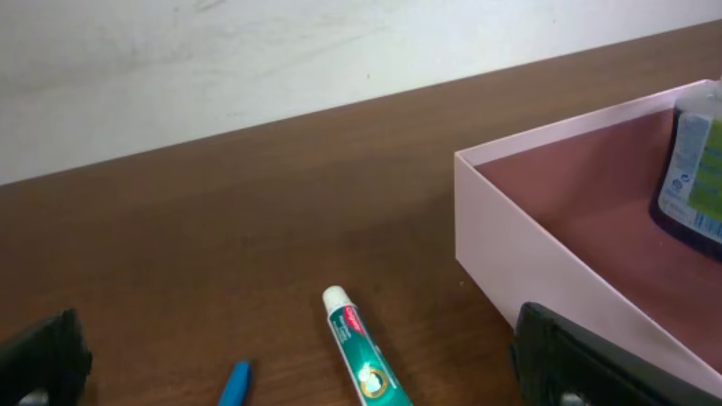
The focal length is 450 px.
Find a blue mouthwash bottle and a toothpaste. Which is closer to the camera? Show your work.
Blue mouthwash bottle: pixel (694, 204), depth ≈ 28.4 cm
Toothpaste: pixel (373, 377), depth ≈ 24.3 cm
Comparison: 24.3 < 28.4
Closer: toothpaste
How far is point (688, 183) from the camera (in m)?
0.284
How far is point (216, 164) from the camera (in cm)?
53.9
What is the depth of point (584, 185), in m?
0.323
